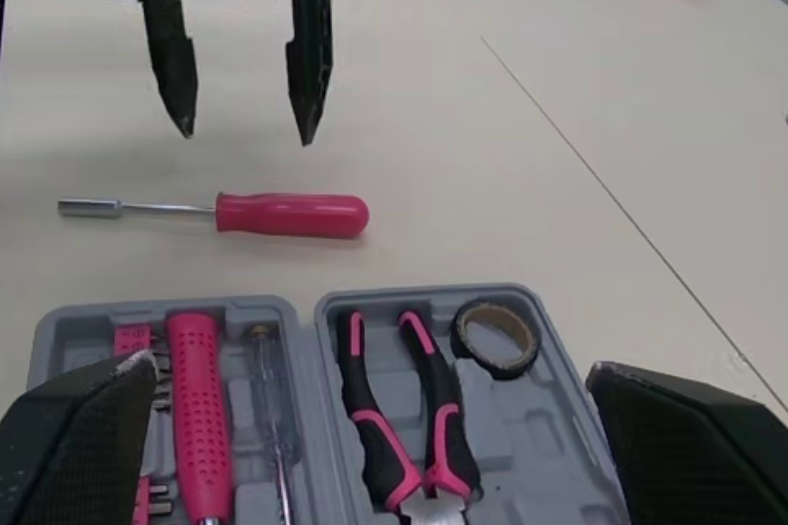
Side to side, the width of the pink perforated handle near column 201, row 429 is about 2.1 cm.
